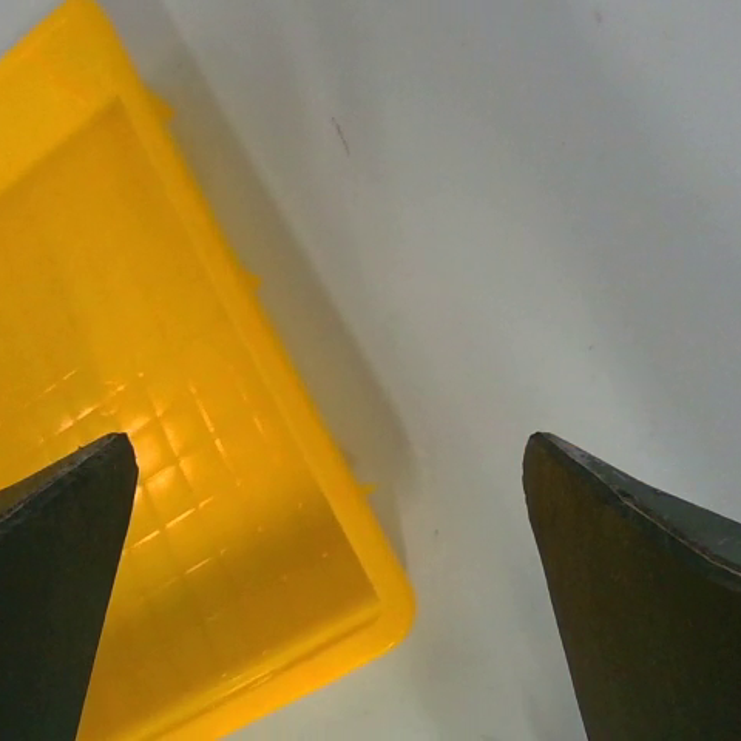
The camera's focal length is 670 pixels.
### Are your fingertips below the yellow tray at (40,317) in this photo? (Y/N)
Y.

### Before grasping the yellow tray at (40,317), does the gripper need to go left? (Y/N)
Y

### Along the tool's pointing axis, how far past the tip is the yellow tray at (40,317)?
Approximately 208 millimetres.

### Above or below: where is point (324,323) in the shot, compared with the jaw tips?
Above.

